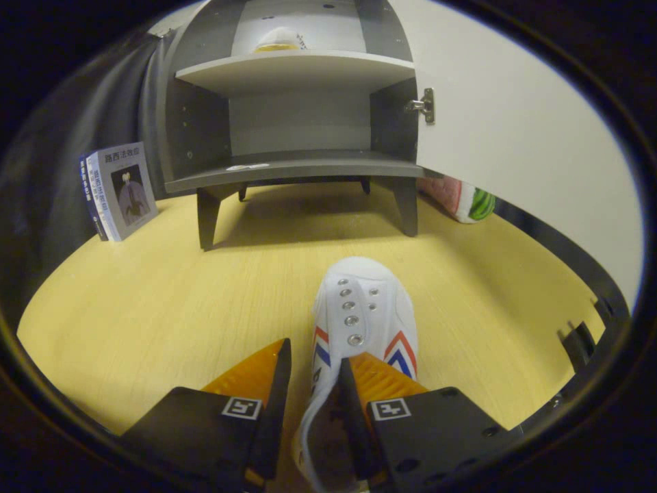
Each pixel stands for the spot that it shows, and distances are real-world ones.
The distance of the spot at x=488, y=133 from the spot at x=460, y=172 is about 0.06m.
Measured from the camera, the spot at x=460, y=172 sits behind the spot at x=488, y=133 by 0.06m.
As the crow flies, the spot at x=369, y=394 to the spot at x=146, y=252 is 0.41m.
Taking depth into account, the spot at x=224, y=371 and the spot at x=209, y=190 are 0.25m apart.
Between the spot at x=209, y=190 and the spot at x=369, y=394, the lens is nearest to the spot at x=369, y=394.
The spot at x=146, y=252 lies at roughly 0.30m from the camera.
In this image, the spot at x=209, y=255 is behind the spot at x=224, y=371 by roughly 0.16m.
